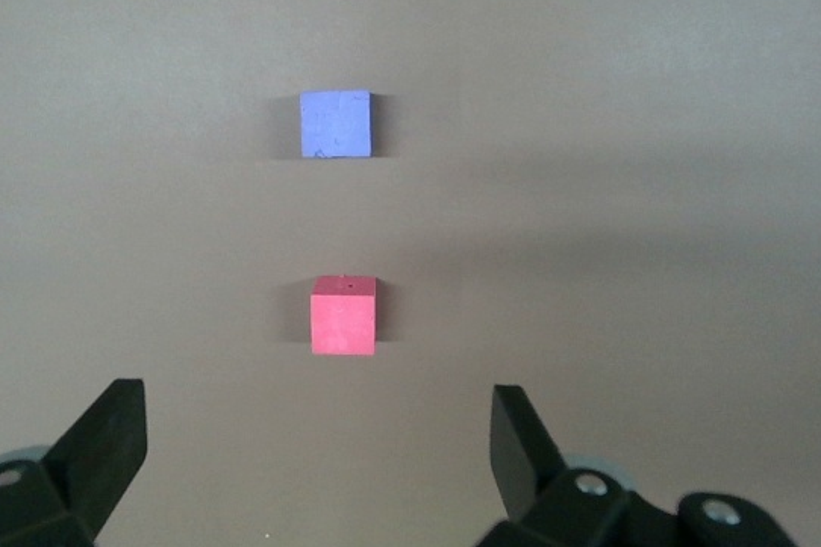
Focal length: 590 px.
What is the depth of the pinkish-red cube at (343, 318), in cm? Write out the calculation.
True size ≈ 7.5 cm
Endpoints: (343, 276), (343, 353)
Size in pixels = 353 − 276 = 77 px
Depth = focal length × true size / size in pixels = 590 × 7.5 / 77 = 57.5 cm
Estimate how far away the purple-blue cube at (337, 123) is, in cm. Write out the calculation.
True size ≈ 6.1 cm
Endpoints: (302, 123), (370, 123)
Size in pixels = 370 − 302 = 68 px
Depth = focal length × true size / size in pixels = 590 × 6.1 / 68 = 52.9 cm
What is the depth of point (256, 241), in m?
0.605
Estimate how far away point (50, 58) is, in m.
0.586
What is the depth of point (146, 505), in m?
0.660
